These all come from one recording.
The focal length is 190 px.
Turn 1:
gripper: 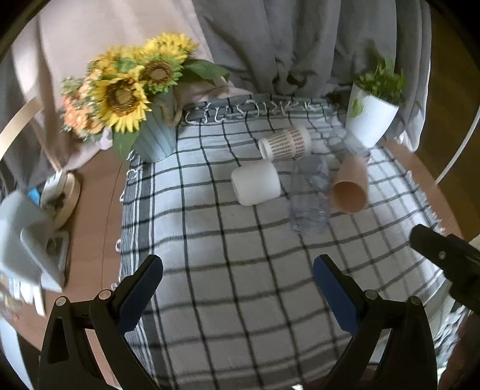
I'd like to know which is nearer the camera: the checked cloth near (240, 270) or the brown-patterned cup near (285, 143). the checked cloth
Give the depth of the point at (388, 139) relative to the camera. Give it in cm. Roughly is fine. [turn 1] about 44 cm
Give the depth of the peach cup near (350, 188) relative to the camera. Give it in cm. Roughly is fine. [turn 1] about 30 cm
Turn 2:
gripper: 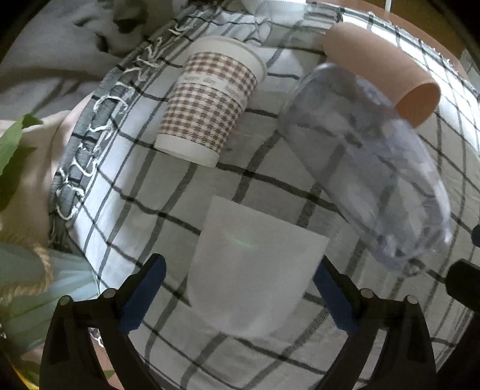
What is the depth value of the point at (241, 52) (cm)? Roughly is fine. about 10 cm
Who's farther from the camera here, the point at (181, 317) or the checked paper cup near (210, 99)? the point at (181, 317)
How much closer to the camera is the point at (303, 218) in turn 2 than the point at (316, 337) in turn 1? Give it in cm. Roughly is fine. 7 cm
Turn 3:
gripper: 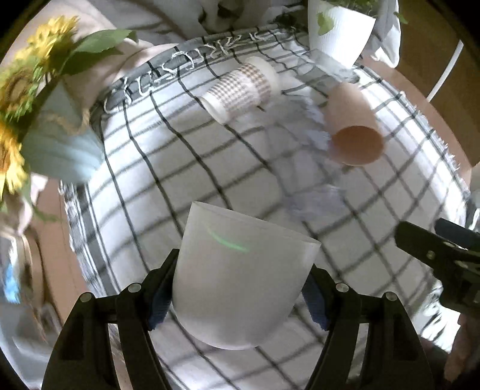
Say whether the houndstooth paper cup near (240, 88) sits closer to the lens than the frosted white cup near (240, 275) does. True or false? false
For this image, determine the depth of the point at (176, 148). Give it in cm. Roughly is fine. about 24 cm
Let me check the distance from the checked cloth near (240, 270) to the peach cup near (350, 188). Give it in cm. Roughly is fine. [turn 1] about 25 cm
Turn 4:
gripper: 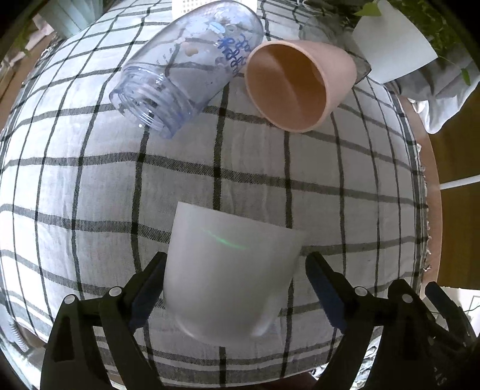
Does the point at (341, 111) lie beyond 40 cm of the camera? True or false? false
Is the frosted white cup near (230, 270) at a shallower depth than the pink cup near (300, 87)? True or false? true
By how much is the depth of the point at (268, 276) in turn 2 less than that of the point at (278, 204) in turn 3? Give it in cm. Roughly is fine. 13 cm
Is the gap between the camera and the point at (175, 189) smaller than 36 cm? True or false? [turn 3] true
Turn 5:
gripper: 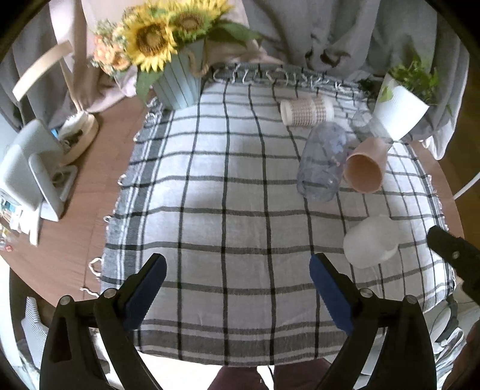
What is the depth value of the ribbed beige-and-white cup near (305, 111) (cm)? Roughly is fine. about 29 cm
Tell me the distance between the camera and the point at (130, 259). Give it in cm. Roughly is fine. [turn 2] about 16 cm
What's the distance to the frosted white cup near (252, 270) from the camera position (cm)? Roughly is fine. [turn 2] about 7 cm
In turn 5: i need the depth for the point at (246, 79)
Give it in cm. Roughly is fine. about 42 cm
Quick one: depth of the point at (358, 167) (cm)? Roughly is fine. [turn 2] about 7 cm
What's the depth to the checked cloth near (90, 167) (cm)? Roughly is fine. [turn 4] about 11 cm
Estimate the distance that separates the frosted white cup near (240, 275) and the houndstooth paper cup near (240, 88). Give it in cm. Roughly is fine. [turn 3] about 21 cm
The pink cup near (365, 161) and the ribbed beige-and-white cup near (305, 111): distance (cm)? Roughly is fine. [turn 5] about 14 cm
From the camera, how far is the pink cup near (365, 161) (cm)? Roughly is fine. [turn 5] about 26 cm
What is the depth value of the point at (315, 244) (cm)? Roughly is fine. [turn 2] about 7 cm
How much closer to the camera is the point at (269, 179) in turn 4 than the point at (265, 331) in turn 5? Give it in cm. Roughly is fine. 5 cm
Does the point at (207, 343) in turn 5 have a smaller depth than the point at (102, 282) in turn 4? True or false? false
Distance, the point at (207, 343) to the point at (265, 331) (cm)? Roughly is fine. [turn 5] about 7 cm
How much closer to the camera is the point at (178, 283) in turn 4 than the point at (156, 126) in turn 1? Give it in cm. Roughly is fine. 23 cm
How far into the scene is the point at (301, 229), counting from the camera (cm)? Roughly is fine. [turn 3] about 19 cm
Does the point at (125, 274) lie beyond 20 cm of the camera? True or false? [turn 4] false
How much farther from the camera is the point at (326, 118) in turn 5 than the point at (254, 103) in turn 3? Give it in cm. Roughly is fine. 8 cm
